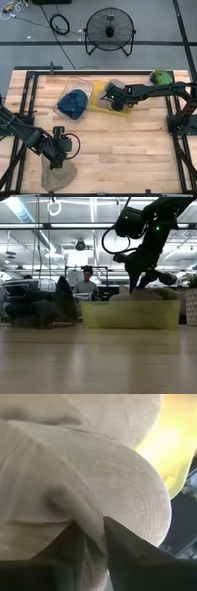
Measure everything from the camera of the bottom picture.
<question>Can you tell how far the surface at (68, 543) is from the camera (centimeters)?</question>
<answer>About 6.9 cm from the camera.</answer>
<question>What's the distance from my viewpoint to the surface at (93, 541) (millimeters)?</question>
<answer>92 mm.</answer>
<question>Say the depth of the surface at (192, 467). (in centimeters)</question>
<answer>Roughly 35.1 cm.</answer>
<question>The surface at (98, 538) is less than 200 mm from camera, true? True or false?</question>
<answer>True.</answer>
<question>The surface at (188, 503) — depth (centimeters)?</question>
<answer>Approximately 224.9 cm.</answer>
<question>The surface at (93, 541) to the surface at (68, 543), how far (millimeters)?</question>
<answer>It's about 26 mm.</answer>
